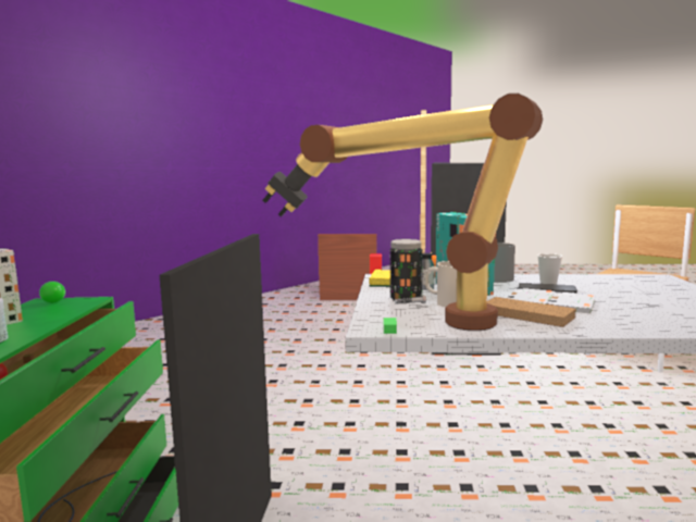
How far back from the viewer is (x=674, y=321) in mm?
1013

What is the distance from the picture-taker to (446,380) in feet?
8.55

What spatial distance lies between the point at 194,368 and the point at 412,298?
0.50 m

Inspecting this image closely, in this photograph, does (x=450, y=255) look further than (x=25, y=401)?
No

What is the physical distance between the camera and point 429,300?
1.23 m

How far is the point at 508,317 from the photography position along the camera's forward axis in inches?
41.95

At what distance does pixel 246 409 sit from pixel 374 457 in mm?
700

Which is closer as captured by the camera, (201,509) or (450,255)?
(450,255)

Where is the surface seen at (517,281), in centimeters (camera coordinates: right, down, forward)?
(48.1, 5.7, 141.8)

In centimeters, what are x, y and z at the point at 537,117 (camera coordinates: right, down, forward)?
(34.1, -25.6, 89.3)

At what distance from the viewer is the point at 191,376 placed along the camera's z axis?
1.07m

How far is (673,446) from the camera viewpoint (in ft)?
6.26

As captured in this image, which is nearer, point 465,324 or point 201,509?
point 465,324

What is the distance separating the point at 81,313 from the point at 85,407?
0.37 metres

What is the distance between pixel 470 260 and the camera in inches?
38.14

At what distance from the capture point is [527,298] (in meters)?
1.18

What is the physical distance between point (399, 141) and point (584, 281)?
0.74m

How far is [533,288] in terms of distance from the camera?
4.233 feet

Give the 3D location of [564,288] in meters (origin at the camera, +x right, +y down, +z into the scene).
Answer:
(0.561, 0.071, 1.281)

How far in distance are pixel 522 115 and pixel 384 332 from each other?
0.47 m

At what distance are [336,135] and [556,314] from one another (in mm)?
592
